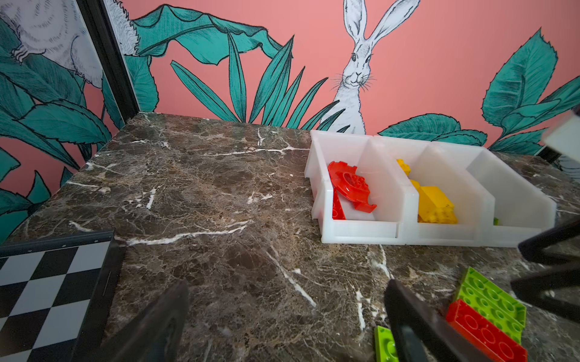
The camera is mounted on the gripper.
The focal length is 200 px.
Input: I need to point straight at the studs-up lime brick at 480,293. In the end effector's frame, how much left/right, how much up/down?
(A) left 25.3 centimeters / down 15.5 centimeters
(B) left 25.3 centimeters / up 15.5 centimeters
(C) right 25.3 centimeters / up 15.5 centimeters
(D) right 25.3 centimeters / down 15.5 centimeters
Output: (D) right 25.3 centimeters / down 15.5 centimeters
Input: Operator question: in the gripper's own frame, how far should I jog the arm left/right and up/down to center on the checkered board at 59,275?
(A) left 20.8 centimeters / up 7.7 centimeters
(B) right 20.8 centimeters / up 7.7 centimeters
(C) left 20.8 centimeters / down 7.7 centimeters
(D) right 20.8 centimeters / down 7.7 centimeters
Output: (C) left 20.8 centimeters / down 7.7 centimeters
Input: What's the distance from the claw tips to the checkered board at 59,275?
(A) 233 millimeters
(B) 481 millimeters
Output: (A) 233 millimeters
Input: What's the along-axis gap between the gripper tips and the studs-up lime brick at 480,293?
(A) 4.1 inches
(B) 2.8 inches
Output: (A) 4.1 inches
